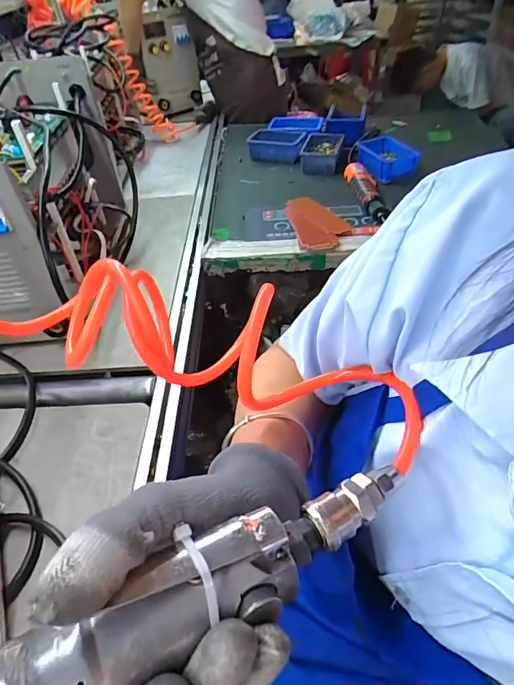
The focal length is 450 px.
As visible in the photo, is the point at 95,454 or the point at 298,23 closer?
the point at 95,454

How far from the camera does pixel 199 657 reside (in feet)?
0.53

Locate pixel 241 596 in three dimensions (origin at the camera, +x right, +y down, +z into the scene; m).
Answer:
(-0.006, 0.099, 0.174)

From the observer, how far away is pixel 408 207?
244 mm

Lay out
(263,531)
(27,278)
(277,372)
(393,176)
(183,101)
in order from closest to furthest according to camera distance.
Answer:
(263,531) → (277,372) → (27,278) → (393,176) → (183,101)

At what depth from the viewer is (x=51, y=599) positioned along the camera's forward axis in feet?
0.46

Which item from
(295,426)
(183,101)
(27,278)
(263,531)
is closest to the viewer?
(263,531)

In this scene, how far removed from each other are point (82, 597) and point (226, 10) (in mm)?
1805

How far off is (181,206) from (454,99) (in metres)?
2.01

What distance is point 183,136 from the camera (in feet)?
4.60

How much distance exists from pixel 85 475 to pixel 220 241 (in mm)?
498

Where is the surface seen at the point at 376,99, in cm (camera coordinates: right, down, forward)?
(60.3, -122.5, 225.3)

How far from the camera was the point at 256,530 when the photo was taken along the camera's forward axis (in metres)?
0.18

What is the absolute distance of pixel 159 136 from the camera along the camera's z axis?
4.532 ft

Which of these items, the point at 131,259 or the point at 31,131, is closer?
the point at 31,131

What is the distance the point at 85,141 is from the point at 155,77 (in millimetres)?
744

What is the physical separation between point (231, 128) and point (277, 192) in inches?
17.20

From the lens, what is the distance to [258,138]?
1.18 metres

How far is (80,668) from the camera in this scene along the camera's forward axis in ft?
0.50

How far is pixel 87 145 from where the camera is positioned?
2.893 feet

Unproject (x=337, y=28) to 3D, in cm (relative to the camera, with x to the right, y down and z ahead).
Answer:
(41.3, -161.9, 230.4)

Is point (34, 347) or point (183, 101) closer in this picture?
point (34, 347)

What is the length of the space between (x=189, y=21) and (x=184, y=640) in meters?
1.73
